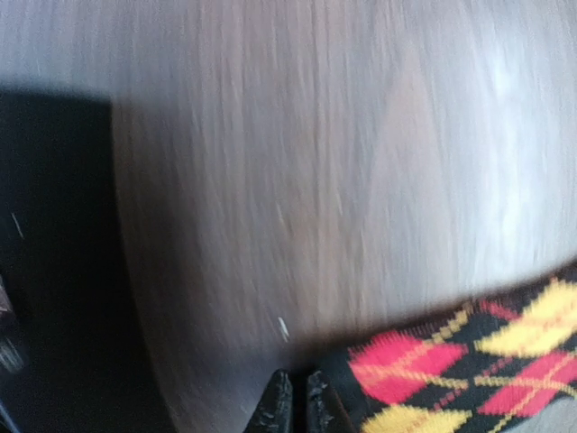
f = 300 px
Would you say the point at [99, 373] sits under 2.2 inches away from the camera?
no

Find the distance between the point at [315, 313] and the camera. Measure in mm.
It's 106 millimeters away.

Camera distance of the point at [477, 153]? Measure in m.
Its depth is about 0.085 meters.

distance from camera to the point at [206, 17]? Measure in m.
I'd say 0.089 meters.

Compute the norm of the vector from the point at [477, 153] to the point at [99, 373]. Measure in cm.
My estimate is 15.8 centimeters.

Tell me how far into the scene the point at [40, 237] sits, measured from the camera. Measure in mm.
72 millimeters, roughly.

